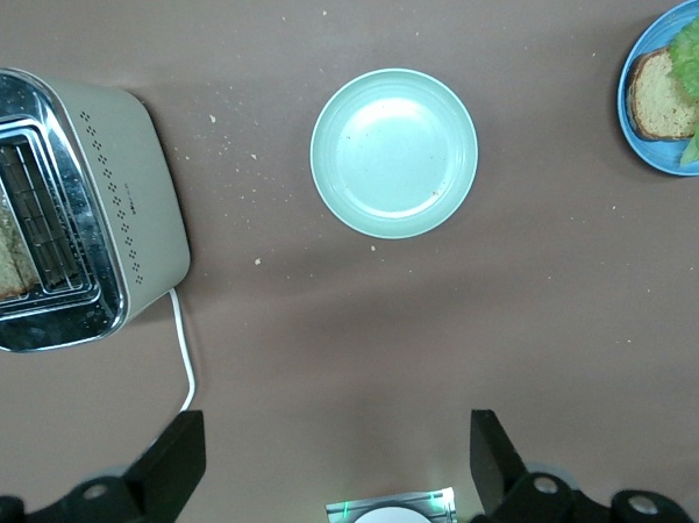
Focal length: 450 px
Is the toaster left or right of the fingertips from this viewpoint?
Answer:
left
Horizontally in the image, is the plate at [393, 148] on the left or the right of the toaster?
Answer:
right
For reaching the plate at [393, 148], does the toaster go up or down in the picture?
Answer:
up
